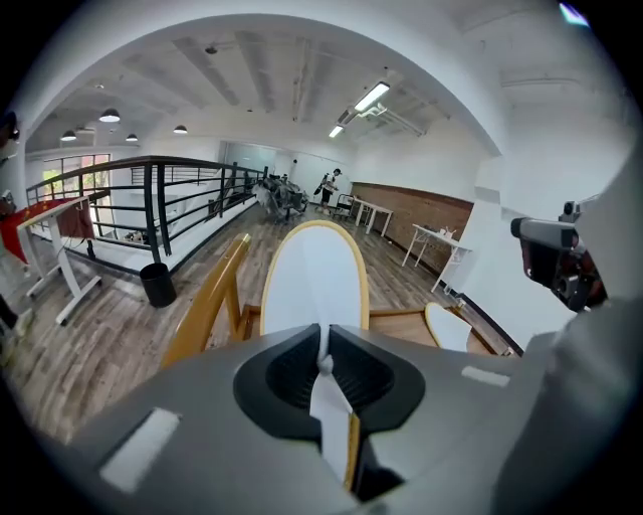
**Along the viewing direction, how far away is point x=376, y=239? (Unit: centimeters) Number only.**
362.6

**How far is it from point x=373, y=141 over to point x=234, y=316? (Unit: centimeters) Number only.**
622.4

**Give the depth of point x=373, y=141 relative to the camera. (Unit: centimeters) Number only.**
453.5

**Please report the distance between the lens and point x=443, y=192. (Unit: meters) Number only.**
2.288

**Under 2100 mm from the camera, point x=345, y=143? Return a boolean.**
False

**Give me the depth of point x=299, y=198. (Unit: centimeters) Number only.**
366.3

